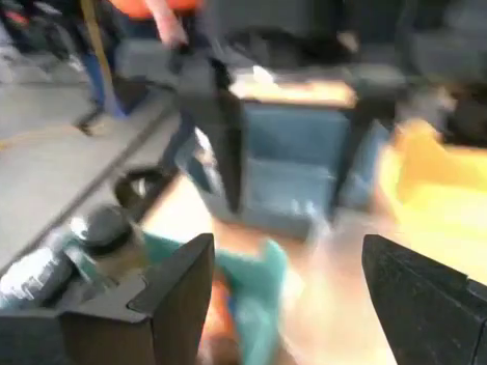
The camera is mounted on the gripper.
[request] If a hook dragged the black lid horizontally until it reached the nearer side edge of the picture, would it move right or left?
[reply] Left
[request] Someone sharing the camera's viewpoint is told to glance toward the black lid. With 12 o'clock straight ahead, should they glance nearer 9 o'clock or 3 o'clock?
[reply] 9 o'clock
